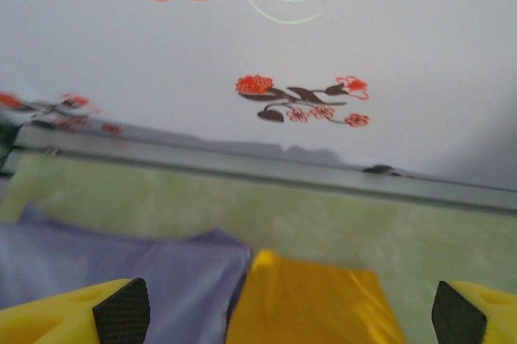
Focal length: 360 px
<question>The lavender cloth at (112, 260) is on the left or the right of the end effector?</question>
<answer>left</answer>
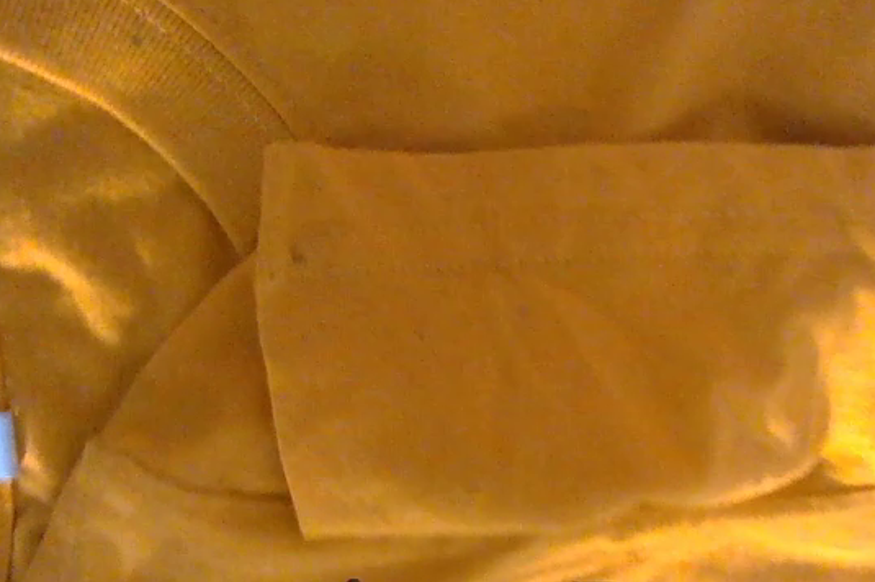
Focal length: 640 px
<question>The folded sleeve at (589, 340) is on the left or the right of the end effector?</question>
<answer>right</answer>
